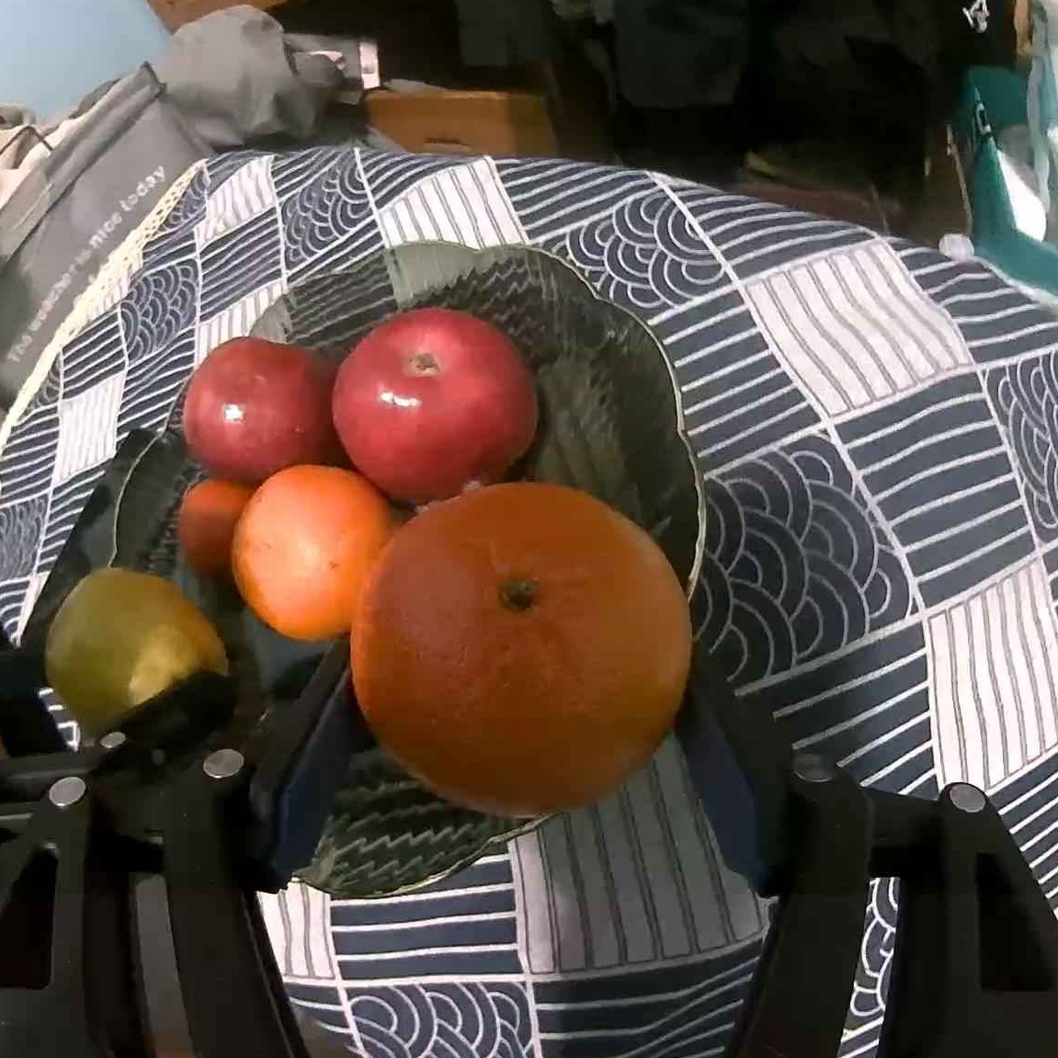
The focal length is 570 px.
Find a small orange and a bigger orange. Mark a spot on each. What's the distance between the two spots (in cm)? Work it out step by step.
Small orange: at (312, 528), depth ≈ 17.4 cm
Bigger orange: at (522, 636), depth ≈ 8.4 cm
Gap across the image ≈ 6.7 cm
Depth gap = 17.4 - 8.4 = 9.0 cm
Total distance = √(gap across the image² + depth gap²) = √(6.7² + 9.0²) = 11.2 cm
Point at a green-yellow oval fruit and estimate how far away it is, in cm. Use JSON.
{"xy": [124, 636], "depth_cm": 13.4}
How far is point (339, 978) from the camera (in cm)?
14.1
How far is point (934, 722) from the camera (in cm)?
13.2
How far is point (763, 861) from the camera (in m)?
0.060
